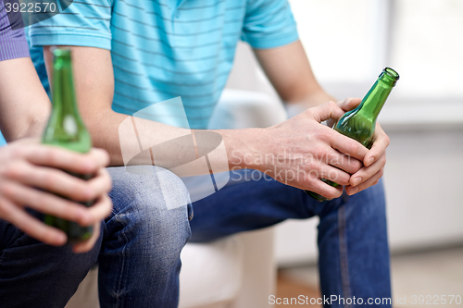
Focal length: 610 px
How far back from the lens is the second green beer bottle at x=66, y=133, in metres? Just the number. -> 0.711
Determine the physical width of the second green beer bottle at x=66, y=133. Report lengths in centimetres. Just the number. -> 5.2
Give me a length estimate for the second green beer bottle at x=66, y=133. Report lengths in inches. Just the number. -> 8.9
